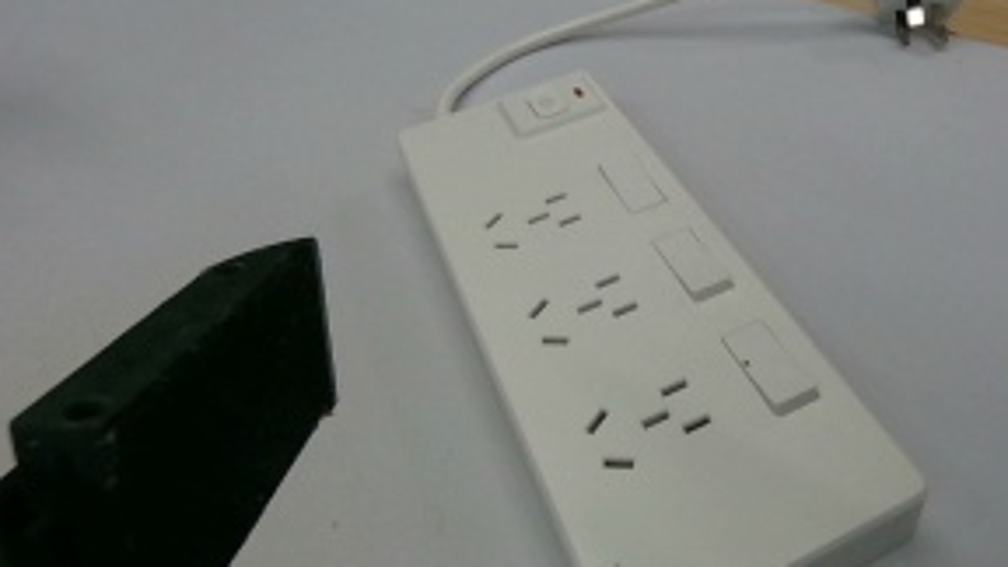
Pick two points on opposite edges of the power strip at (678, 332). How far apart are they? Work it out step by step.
Real span ≈ 8.4 cm
Edges: (508, 405), (773, 293)
Span in the image = √((773 − 508)² + (405 − 293)²) = 288 px
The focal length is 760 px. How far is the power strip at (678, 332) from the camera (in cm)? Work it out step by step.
Depth = focal length × real span / span in the image = 760 × 8.4 / 288 = 22.2 cm
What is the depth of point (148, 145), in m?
0.358
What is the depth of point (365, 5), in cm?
43.6
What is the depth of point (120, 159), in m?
0.353
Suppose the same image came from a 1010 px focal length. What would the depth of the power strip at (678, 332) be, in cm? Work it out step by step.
Depth = focal length × real span / span in the image = 1010 × 8.4 / 288 = 29.5 cm
